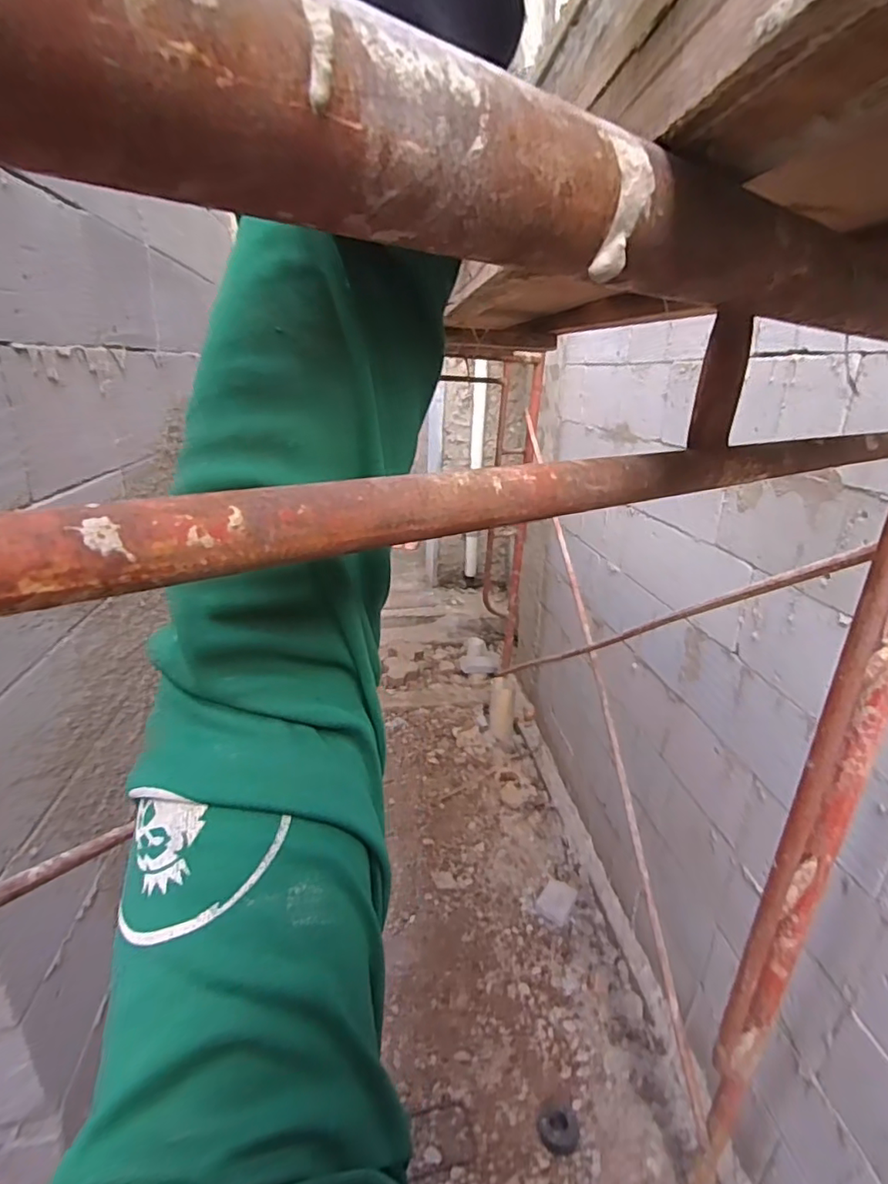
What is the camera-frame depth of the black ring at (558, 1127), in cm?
128.6
